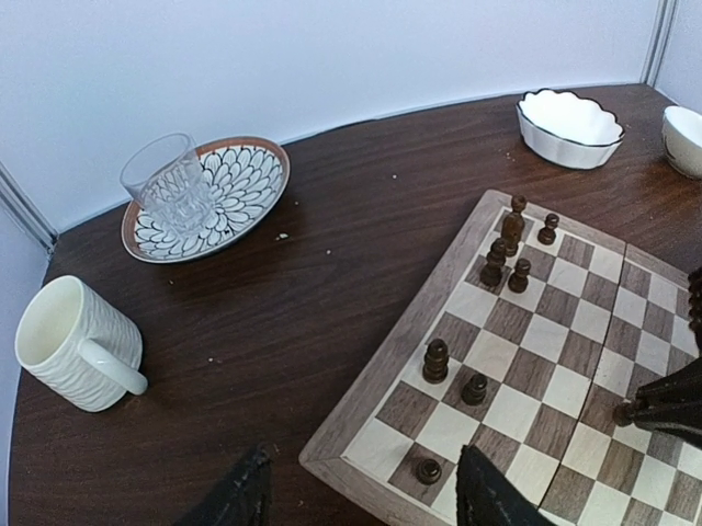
depth order the surface at [68, 158] vs the lone pawn at [428, 471] - farther: surface at [68, 158]
which farther the surface at [279, 116] or the surface at [643, 487]: surface at [279, 116]
camera range to the surface at [621, 170] (cm): 37.1
depth to the surface at [260, 489] (cm): 8.3
